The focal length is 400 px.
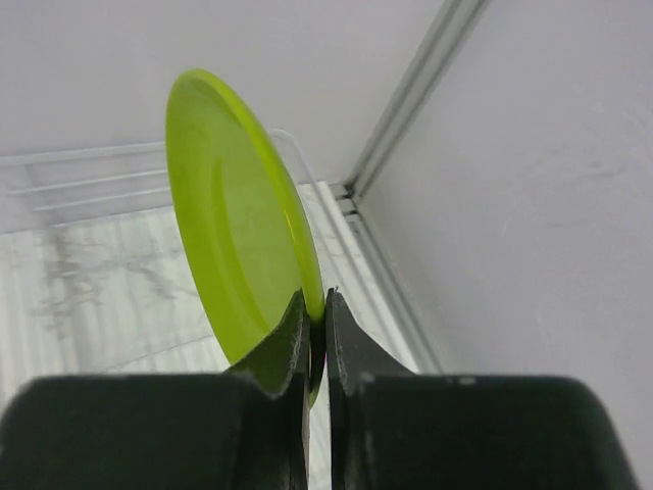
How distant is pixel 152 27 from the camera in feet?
1.006

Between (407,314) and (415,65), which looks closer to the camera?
(415,65)

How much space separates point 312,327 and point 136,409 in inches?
3.35

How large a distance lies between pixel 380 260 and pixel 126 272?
0.337 m

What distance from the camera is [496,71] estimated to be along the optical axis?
0.390 meters

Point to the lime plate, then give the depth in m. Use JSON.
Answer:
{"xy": [239, 226], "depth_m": 0.202}

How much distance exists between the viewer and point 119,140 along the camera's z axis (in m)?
0.389

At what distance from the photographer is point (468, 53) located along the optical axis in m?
0.413

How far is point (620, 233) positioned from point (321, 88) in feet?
1.045

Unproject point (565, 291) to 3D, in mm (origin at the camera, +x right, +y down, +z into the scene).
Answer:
(231, 44, 378)

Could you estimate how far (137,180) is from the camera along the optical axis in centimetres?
43.9

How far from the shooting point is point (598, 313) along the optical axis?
0.356 metres

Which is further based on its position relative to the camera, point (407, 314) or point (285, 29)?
point (407, 314)

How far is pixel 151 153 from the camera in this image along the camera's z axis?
41.8 cm

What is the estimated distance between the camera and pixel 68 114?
34.3cm

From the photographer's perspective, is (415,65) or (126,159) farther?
(415,65)

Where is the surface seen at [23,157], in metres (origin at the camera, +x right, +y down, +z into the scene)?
(-0.273, -0.080, 0.358)
